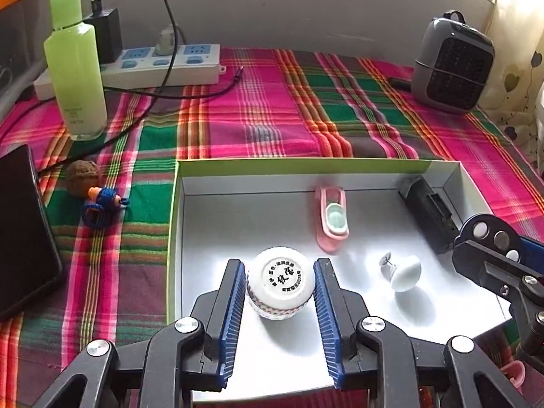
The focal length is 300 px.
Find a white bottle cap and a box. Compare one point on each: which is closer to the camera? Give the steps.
White bottle cap: at (282, 278), depth ≈ 11.1 cm
Box: at (230, 209), depth ≈ 21.2 cm
Compare the depths: 11.1 < 21.2
Closer to the camera: white bottle cap
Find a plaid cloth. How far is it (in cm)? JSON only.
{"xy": [378, 121], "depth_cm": 33.0}
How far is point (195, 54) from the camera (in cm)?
33.1
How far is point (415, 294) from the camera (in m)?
0.183
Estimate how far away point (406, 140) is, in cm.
30.9
